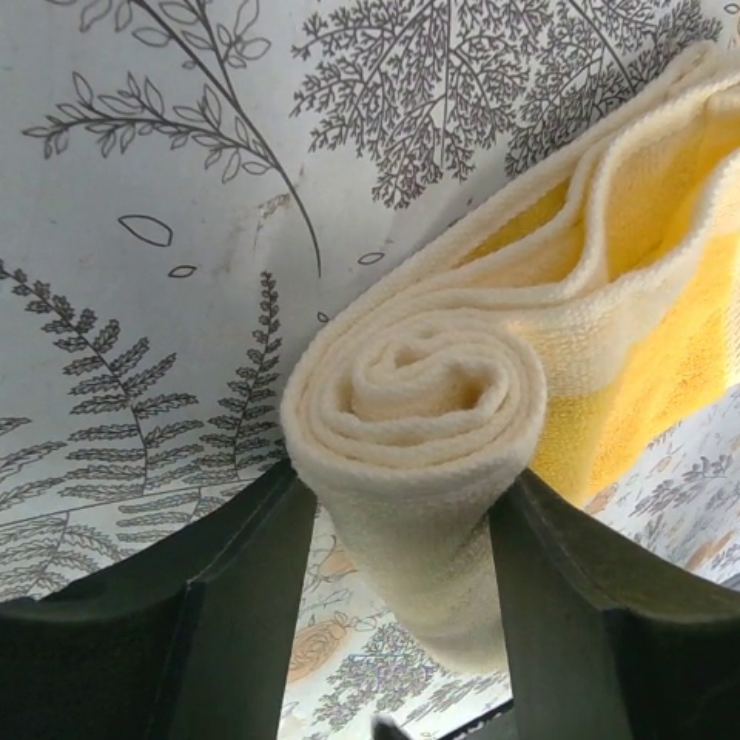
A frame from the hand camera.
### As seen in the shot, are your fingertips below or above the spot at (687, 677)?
Above.

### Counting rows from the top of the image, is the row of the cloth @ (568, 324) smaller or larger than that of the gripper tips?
Smaller.

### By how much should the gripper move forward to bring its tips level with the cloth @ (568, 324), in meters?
0.015 meters.

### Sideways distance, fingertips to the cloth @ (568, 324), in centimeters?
3.5 centimeters to the right.

